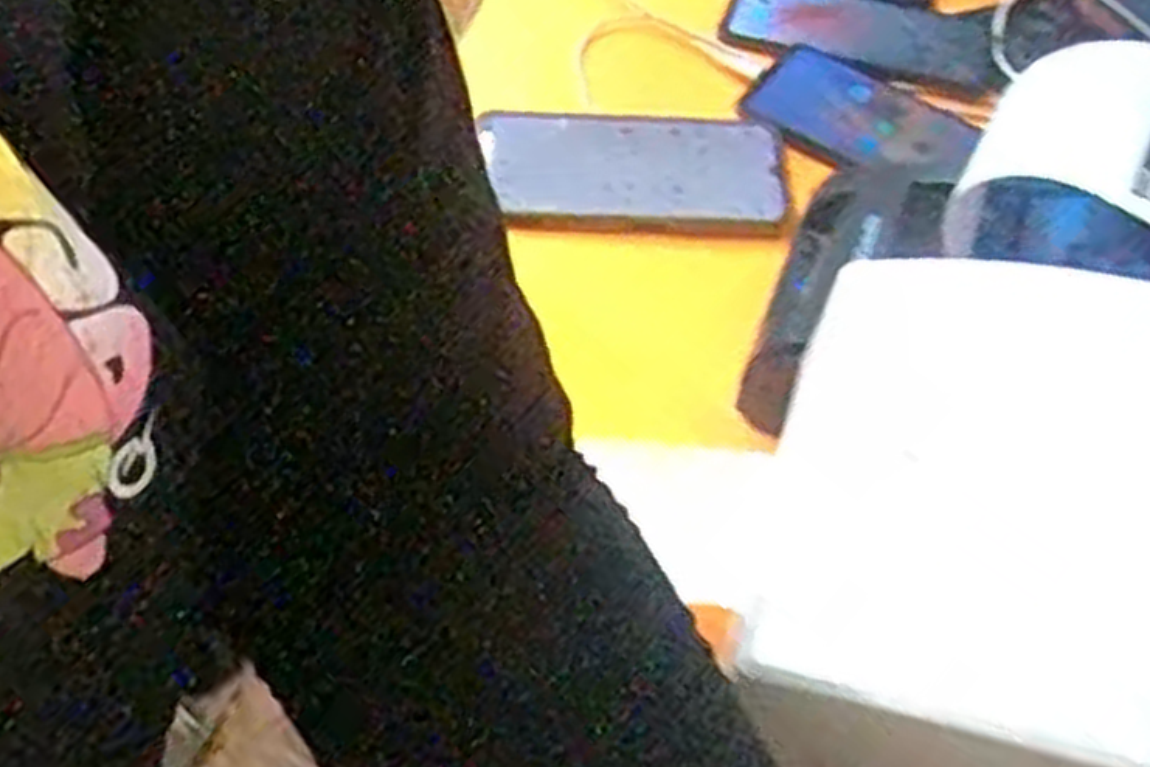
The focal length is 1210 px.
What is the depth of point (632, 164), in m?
0.648
